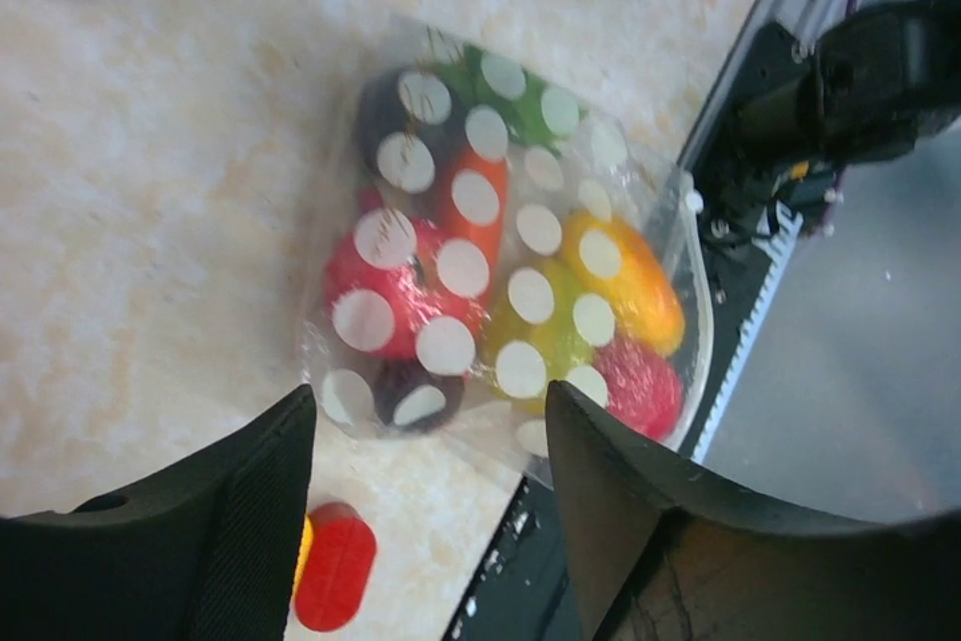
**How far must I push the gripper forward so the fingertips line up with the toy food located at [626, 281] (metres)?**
0.155 metres.

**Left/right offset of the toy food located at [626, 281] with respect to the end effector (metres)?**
Right: 0.112 metres.

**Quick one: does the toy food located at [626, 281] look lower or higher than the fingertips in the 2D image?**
Higher.

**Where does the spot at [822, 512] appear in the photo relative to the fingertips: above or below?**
Below.

